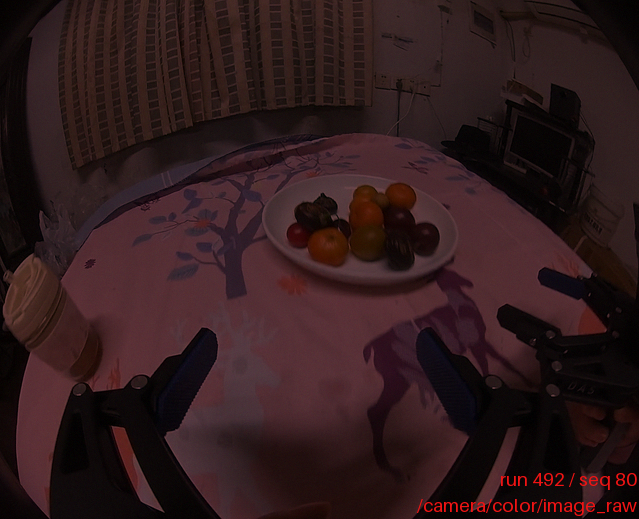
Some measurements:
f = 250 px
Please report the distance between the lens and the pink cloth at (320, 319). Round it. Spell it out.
Twenty-two centimetres
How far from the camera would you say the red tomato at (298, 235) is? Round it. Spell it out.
Twenty-eight centimetres
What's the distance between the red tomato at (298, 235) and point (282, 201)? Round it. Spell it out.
Ten centimetres
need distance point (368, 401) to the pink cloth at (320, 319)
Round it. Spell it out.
Nine centimetres
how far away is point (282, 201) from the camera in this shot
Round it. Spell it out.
Thirty-five centimetres
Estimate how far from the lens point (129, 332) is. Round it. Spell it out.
Twenty centimetres
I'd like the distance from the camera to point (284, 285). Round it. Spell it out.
Twenty-five centimetres
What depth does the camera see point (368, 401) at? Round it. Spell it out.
Sixteen centimetres
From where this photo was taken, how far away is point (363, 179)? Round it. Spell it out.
Forty centimetres
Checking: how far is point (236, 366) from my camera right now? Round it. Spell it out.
Nineteen centimetres
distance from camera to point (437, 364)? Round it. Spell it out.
Nine centimetres
